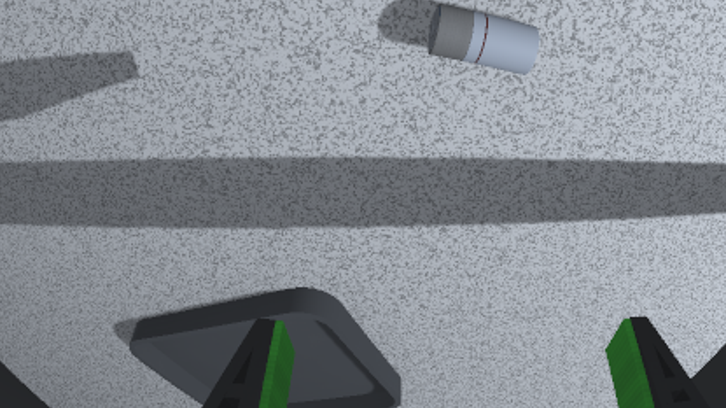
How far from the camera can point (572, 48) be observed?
0.235 metres

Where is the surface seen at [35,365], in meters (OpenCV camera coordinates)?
(-0.481, 0.224, 0.569)

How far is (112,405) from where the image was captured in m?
0.633

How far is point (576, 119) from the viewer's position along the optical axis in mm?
265

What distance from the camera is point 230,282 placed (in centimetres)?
39.2

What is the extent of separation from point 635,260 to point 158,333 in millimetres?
427

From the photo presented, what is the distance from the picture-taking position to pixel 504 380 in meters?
0.493

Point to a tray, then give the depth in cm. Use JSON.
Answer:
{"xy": [317, 349], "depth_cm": 45.2}

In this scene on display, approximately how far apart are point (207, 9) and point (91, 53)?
3.26 inches

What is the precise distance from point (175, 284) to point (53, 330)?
0.237 metres

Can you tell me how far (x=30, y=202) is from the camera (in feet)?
1.115

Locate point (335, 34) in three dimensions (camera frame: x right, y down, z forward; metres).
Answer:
(-0.016, -0.088, 0.242)

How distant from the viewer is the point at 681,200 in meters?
0.301

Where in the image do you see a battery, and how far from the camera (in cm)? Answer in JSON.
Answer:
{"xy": [483, 39], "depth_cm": 21.2}

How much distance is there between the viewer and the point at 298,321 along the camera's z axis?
0.419 metres
